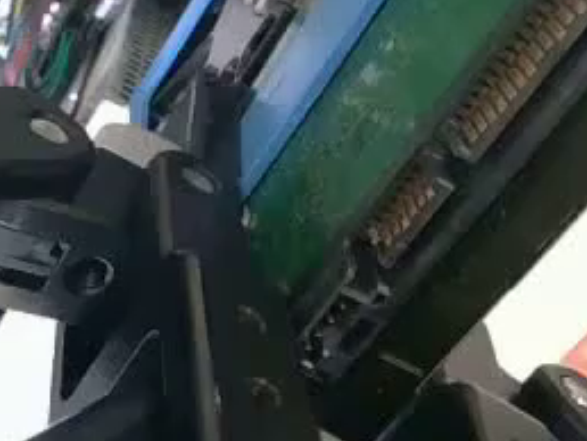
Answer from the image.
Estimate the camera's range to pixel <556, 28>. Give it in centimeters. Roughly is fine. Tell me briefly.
The distance between the lens and pixel <556, 28> is 10 cm.
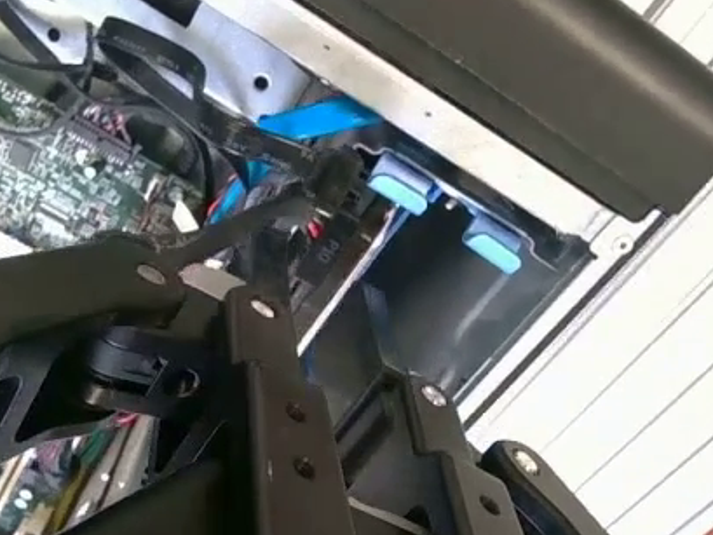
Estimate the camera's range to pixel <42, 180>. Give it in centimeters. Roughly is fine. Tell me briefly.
The distance between the lens and pixel <42, 180> is 32 cm.
